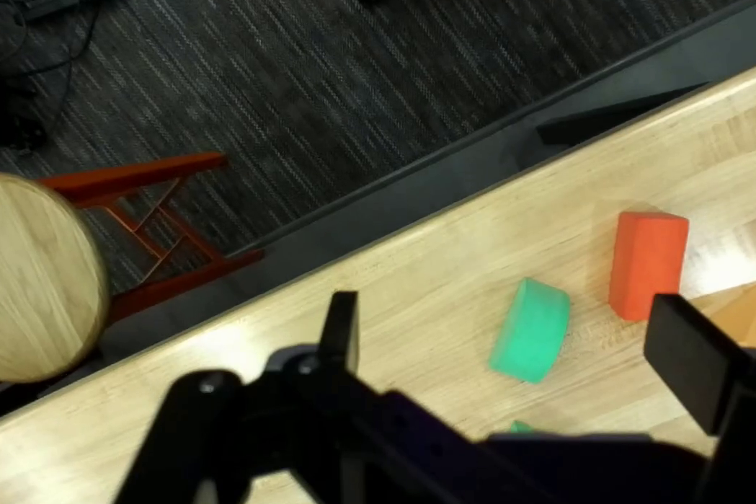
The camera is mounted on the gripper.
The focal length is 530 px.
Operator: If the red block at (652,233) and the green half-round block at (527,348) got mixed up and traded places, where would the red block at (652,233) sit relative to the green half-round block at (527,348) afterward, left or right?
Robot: left
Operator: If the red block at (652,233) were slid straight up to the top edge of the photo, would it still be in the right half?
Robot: yes
